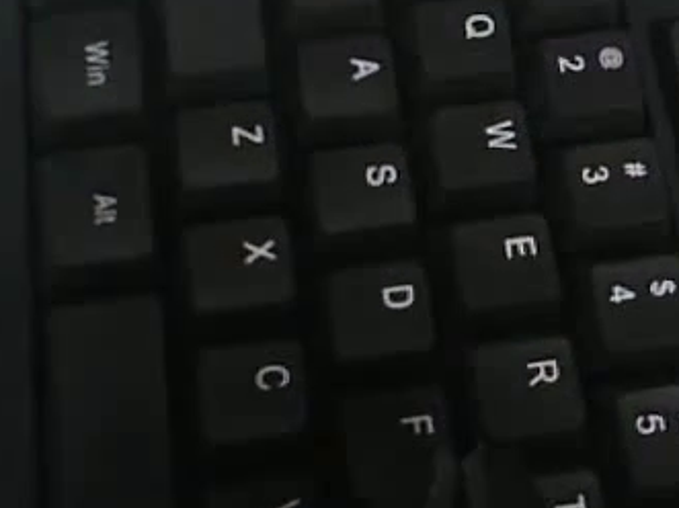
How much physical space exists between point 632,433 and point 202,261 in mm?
66

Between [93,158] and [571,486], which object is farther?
[93,158]

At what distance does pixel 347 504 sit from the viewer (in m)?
0.137

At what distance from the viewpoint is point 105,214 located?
152 millimetres

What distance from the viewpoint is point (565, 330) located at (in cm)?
14.4

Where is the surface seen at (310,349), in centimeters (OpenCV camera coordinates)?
(-0.4, 1.4, 14.5)

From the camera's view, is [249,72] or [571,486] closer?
[571,486]

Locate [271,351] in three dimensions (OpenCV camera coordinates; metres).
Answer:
(-0.009, 0.014, 0.143)

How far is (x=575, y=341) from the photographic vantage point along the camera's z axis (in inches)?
5.66

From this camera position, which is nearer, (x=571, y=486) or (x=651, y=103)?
(x=571, y=486)

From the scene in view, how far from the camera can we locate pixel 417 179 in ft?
0.504

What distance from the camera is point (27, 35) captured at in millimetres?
165

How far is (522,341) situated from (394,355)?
0.060 ft

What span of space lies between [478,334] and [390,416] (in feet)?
0.058

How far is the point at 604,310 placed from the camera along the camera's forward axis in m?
0.143

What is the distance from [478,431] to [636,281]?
32mm

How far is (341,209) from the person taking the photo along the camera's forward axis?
15.0 centimetres

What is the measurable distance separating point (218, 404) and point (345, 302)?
2.3 centimetres

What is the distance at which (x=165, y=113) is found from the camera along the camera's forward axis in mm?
158

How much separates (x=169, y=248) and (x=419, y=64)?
48mm

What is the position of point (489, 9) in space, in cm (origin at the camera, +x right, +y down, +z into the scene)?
(2.4, -3.9, 16.0)
